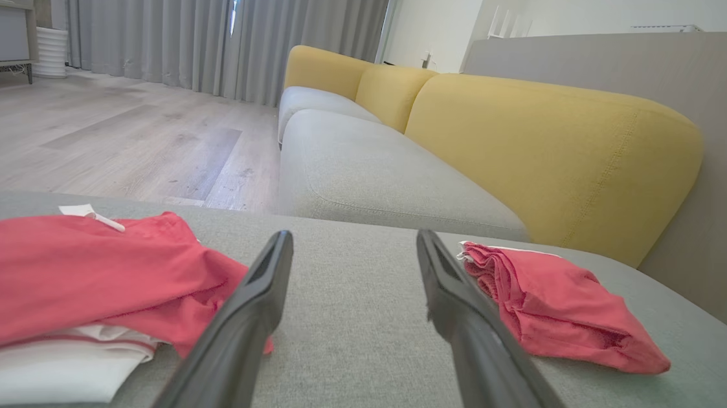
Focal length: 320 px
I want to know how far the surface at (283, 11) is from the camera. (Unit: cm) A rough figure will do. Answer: 316 cm, roughly.
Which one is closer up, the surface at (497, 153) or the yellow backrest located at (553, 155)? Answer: Pretty sure it's the yellow backrest located at (553, 155).
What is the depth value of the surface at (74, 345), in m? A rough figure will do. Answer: 0.15 m, roughly.
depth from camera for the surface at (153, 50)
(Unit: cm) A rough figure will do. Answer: Approximately 301 cm.
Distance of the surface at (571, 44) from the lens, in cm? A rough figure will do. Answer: Roughly 117 cm from the viewpoint.
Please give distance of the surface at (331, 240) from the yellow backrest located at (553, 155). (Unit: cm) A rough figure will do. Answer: 68 cm or so.
